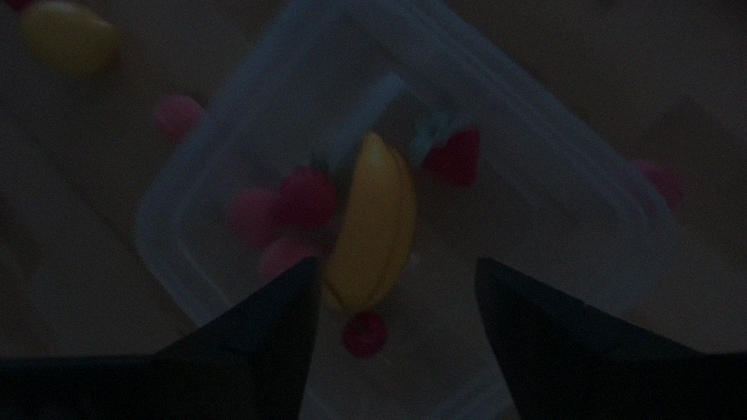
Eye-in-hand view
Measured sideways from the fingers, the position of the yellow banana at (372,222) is 1.1 cm left.
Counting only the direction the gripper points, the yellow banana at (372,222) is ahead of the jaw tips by 8.0 cm.
